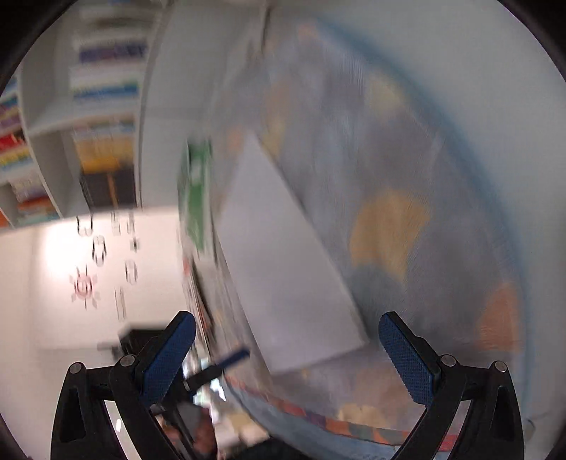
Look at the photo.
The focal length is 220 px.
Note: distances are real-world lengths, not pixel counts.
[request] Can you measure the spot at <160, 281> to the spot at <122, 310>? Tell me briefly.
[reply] Approximately 0.43 metres.
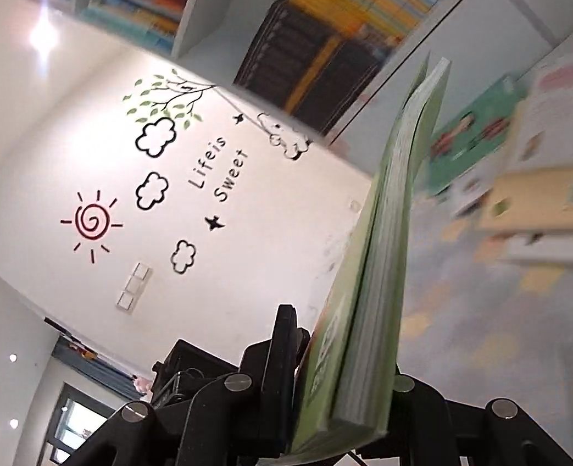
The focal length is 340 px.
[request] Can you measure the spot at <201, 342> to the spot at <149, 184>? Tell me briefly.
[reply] Approximately 0.85 metres.
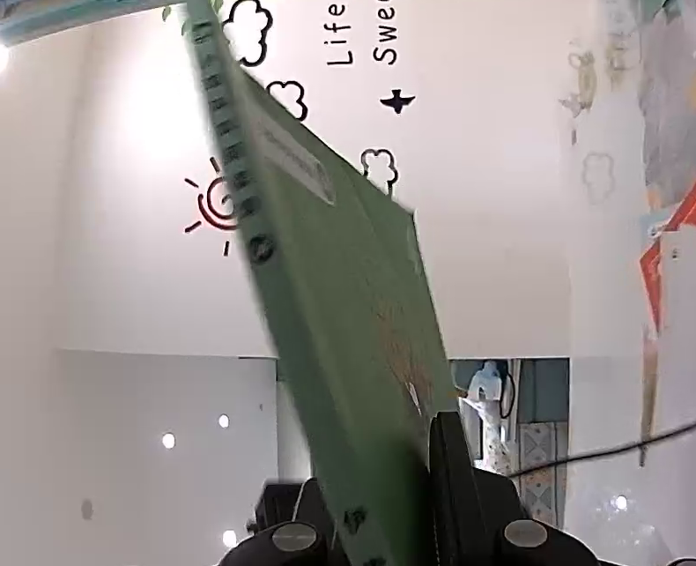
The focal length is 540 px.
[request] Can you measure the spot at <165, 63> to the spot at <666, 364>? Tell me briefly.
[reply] Approximately 1.91 metres.
